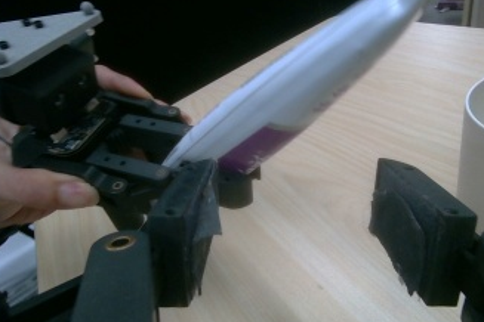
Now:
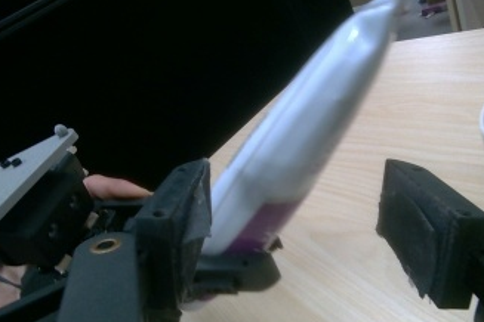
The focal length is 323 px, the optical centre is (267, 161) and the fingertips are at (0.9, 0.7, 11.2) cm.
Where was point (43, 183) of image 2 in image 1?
[60, 53]
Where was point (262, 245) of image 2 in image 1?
[247, 168]
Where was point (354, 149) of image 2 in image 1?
[343, 111]
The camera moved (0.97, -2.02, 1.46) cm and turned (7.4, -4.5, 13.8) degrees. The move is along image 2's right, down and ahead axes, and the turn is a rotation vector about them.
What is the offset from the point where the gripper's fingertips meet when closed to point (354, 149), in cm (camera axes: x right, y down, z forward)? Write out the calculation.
In image 1: (343, 111)
Lens distortion: small
Without the rotation = (343, 111) rotated by (-7.4, 4.5, -13.8) degrees = (359, 132)
Disparity in y = 132 - 149 = -17 px
Pixels from centre = 132 - 161 = -29 px
Depth = (focal length · move down - pixels from centre · move ahead) / disparity = (323 · (-2.02) - (-29) · 1.46) / (-17) = (-652.46 - (-42.34)) / (-17) = -610.12 / (-17) = 35.9 cm
Right of the camera = (x - centre x) · depth / focal length = (354 - 267) · 35.9 / 323 = 9.7 cm
Down from the camera = (y - centre y) · depth / focal length = (149 - 161) · 35.9 / 323 = -1.3 cm
From the fingertips = (right, down, depth) - fingertips = (9.7, -1.3, 35.9) - (0.9, 0.7, 11.2) = (8.8, -2.0, 24.7) cm
If I closed now, would that point be between the fingertips? no
